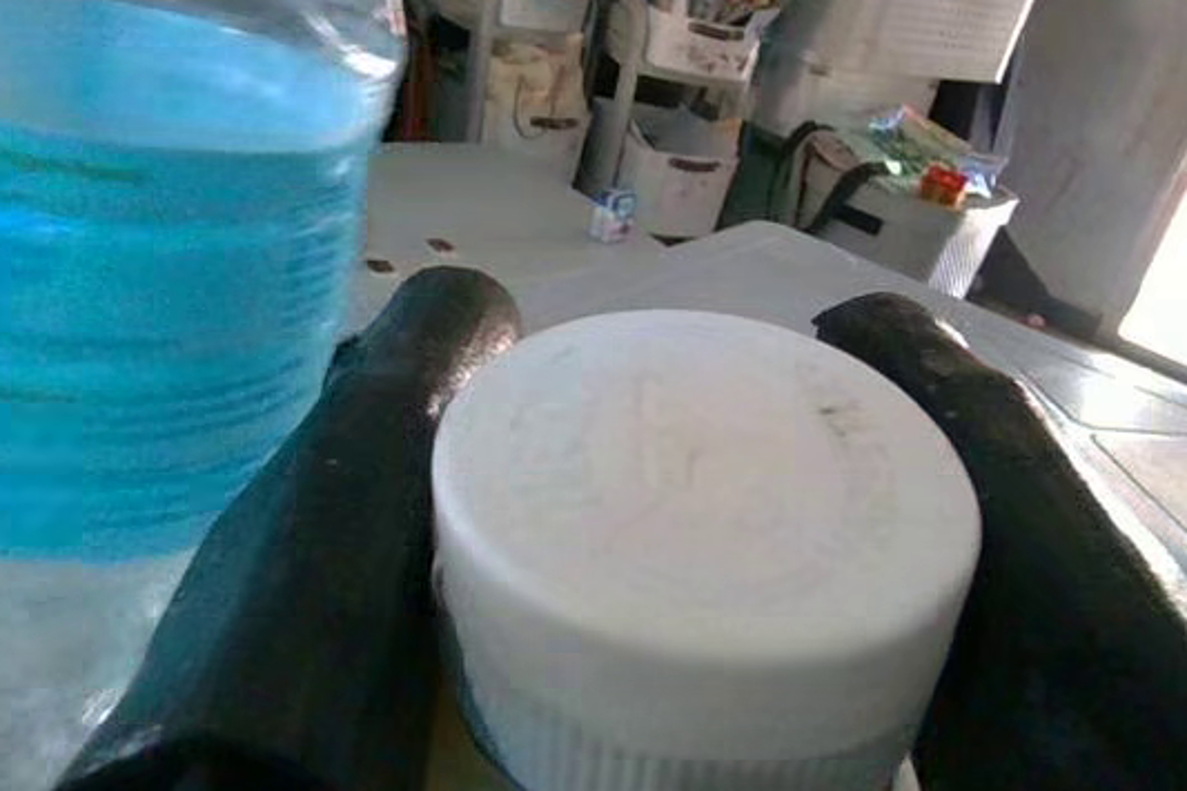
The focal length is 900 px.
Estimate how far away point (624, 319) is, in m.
0.074
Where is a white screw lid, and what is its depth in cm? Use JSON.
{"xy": [707, 520], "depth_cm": 5.6}
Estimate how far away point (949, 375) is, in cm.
7.3
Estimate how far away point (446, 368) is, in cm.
7.2
